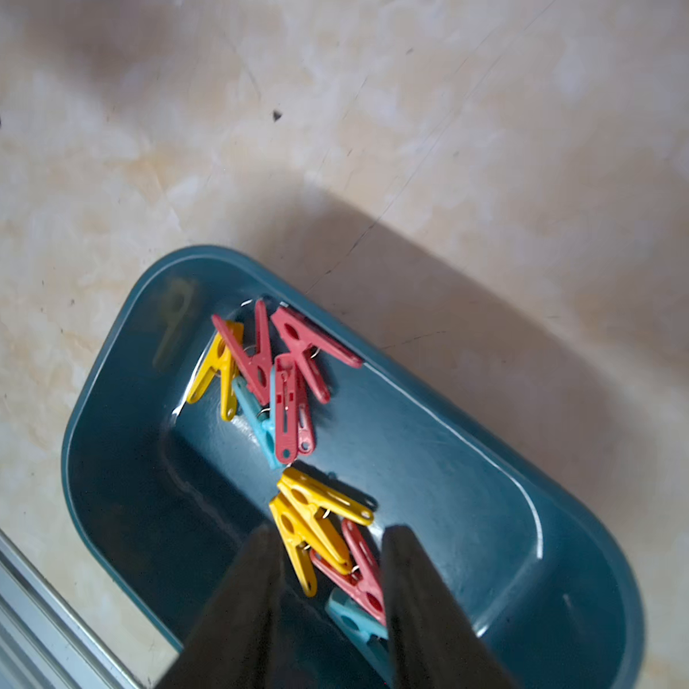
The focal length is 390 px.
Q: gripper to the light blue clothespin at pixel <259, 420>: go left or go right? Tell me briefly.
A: Left, no doubt.
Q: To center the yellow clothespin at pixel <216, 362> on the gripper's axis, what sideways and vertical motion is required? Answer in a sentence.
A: It's 7 cm left and 3 cm down in the gripper's frame.
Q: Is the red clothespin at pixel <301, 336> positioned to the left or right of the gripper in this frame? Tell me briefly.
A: Should be left.
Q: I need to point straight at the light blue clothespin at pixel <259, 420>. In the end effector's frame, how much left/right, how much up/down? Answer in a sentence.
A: You'd move 4 cm left and 5 cm down.
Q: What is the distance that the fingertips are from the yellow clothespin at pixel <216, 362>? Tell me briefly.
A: 16 cm away.
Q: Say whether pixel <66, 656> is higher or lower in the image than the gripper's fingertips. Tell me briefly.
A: Pixel <66, 656> is lower in the image.
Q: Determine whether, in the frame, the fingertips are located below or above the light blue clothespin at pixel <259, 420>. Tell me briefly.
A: The fingertips appear below the light blue clothespin at pixel <259, 420> in the frame.
